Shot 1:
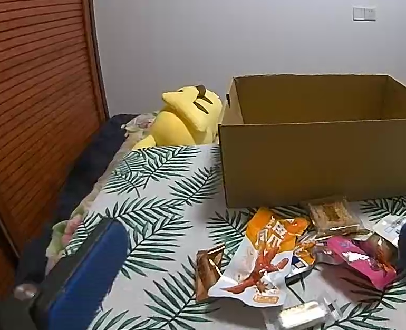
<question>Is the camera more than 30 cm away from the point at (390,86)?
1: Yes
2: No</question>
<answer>1</answer>
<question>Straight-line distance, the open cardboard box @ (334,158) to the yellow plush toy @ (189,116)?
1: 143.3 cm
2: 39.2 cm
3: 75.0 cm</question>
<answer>3</answer>
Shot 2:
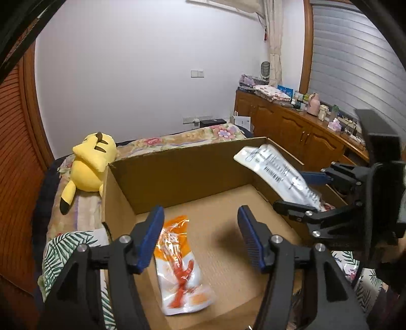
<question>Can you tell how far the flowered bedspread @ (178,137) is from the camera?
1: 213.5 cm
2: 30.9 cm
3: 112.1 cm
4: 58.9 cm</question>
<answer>3</answer>
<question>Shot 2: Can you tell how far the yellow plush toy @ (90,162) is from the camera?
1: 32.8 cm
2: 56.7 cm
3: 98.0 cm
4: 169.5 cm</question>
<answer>2</answer>
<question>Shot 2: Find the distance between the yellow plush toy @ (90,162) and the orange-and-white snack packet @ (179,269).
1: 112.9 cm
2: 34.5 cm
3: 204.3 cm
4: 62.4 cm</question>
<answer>4</answer>
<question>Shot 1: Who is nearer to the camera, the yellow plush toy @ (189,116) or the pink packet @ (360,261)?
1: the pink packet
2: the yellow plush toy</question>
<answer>1</answer>
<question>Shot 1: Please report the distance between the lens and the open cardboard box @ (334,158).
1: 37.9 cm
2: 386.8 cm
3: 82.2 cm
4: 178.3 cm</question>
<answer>1</answer>
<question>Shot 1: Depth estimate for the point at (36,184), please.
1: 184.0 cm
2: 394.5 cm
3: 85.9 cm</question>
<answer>3</answer>
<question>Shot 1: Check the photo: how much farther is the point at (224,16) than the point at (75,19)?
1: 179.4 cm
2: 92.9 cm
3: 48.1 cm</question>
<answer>2</answer>
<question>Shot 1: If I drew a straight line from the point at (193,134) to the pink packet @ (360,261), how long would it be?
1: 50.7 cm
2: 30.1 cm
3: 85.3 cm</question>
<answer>3</answer>
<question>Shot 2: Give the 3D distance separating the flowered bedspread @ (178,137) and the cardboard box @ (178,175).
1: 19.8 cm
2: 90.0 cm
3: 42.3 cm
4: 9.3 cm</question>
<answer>2</answer>
